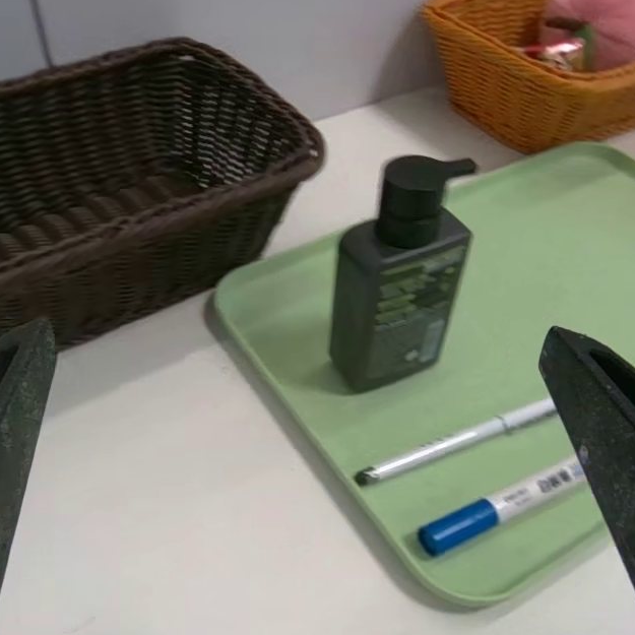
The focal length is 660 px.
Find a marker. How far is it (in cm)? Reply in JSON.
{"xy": [536, 411], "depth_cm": 37.3}
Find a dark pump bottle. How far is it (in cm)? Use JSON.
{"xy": [400, 261], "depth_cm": 32.1}
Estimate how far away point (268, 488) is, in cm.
35.4
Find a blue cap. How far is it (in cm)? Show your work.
Location: (473, 520)
Endpoints: (422, 545), (495, 509)
Apparent size = √((495 - 422)² + (545 - 509)²) = 81 px
Real size ≈ 4.1 cm
Depth = focal length × real size / apparent size = 660 × 4.1 / 81 = 33.4 cm
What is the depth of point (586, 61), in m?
0.569
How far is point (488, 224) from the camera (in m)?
0.494
